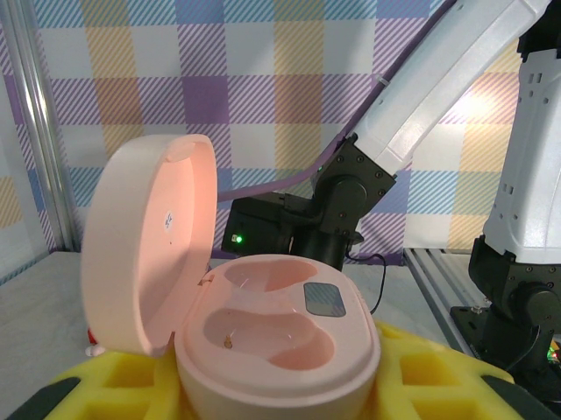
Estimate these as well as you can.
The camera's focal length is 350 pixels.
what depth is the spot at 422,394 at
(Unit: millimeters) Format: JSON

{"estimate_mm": 56}

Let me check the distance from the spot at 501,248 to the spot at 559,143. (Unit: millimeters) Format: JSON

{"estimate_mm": 113}

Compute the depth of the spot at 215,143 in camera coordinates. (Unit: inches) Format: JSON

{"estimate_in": 26.8}

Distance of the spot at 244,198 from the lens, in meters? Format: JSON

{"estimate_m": 0.329}

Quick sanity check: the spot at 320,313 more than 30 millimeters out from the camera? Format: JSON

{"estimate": true}

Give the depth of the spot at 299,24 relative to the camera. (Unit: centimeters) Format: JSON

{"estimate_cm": 59.9}

